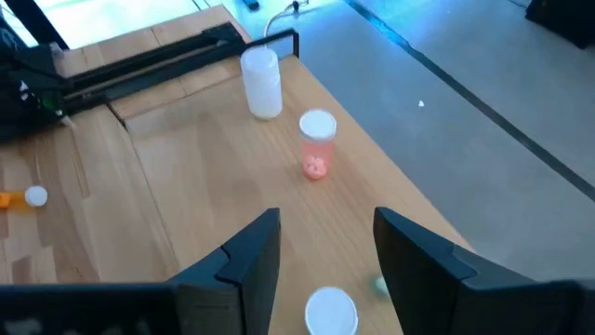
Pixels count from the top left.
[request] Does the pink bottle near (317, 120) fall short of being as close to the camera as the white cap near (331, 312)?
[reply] yes
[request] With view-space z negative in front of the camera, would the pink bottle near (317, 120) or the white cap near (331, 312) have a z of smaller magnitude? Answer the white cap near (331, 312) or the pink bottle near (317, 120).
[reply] the white cap
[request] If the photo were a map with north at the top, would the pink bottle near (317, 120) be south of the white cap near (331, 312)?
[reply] no
